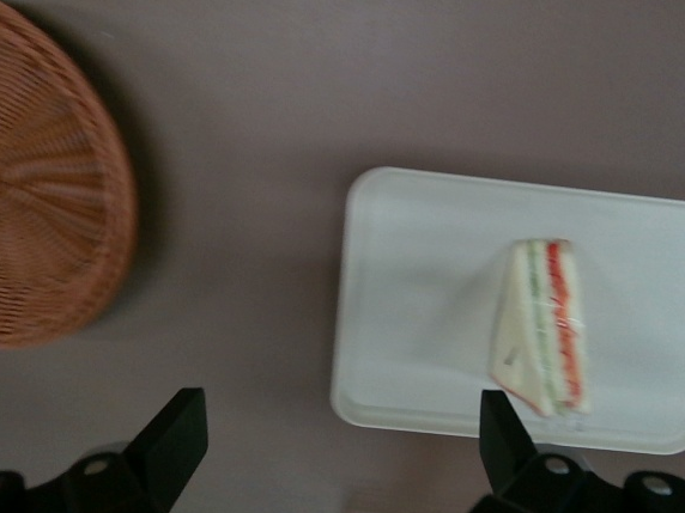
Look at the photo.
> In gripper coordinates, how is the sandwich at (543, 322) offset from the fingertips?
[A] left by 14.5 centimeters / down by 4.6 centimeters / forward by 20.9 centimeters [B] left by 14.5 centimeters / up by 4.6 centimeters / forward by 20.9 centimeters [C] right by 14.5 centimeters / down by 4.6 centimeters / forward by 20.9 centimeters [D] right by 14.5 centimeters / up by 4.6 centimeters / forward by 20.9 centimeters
[C]
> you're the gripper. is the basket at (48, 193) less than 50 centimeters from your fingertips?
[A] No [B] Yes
[B]
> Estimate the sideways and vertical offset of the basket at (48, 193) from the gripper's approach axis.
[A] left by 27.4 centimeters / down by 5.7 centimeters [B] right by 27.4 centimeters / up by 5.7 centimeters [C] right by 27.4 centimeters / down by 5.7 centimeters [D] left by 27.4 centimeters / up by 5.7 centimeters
[D]
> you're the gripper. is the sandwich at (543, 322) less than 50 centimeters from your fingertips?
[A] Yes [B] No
[A]
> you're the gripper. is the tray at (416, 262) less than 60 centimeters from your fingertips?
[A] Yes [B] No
[A]
